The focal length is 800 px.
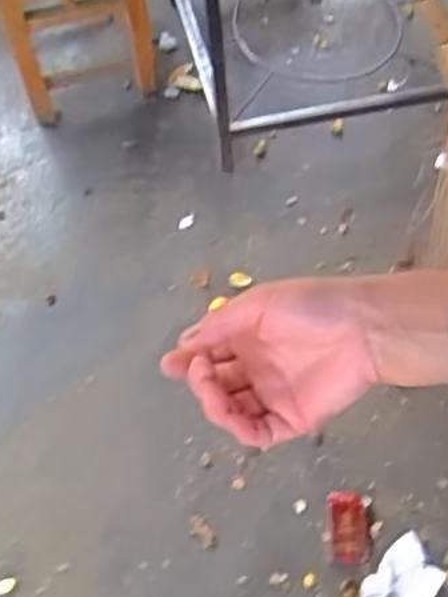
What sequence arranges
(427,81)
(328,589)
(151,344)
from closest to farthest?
(328,589) < (151,344) < (427,81)

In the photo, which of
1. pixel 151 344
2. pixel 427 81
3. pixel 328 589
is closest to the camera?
pixel 328 589

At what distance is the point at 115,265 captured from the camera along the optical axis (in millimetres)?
1620

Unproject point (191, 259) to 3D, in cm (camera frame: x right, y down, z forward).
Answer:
(-6.1, -8.0, 161.7)

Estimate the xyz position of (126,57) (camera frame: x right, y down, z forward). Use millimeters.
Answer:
(-224, -566, 1902)

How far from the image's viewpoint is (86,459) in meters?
1.395

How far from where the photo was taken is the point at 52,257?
163.0cm

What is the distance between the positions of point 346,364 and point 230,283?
1.153 metres

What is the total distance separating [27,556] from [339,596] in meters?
0.497

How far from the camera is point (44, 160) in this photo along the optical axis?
1.766 metres

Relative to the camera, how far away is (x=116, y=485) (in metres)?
1.359

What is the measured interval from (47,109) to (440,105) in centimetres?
86.5

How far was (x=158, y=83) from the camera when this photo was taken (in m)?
1.968

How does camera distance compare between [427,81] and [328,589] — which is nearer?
[328,589]

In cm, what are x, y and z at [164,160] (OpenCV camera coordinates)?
(-12.4, -30.0, 175.0)

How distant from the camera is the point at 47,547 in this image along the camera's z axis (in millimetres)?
1317

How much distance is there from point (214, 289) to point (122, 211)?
29.9 cm

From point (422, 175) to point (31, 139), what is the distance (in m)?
0.862

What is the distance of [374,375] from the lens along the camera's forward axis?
0.413 metres

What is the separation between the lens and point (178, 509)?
1.326m

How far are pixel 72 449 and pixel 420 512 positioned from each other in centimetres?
60.0
